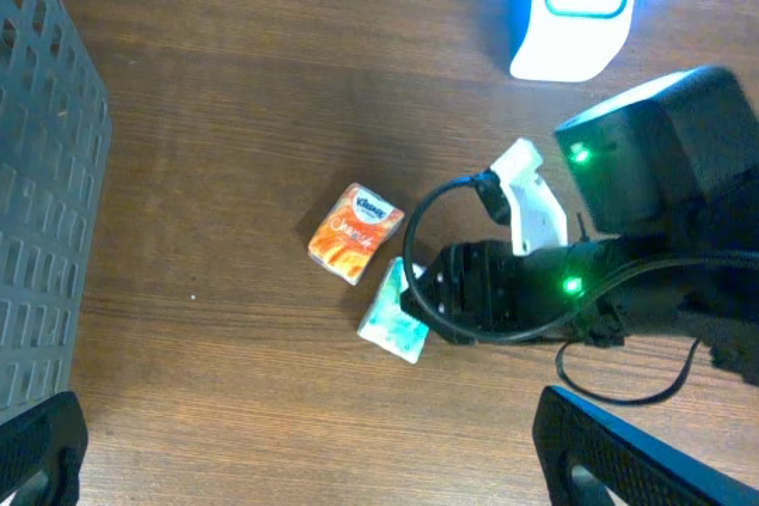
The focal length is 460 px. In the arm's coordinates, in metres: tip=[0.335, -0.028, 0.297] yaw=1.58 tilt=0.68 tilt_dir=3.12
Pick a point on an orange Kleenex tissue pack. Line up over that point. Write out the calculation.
Orange Kleenex tissue pack: at (363, 219)
Where the gripper would land: (302, 372)
Error right in the image ≈ 0.051 m
Error up in the image ≈ 0.131 m
Image right, in the arm's axes = (cos(yaw), sin(yaw)) = (cos(1.58), sin(1.58)) = (-0.009, 1.000)
Image up, in the arm's axes = (-sin(yaw), cos(yaw)) = (-1.000, -0.009)
Move = error right × image right + error up × image up = 0.051 × (-0.009, 1.000) + 0.131 × (-1.000, -0.009) = (-0.131, 0.050) m
Goal = tip + move = (0.335, -0.028) + (-0.131, 0.050) = (0.204, 0.022) m
Distance to move = √((-0.131)² + 0.050²) = 0.140 m
Lined up before moving (within 0.02 m)? 0.140 ≥ 0.02, so no
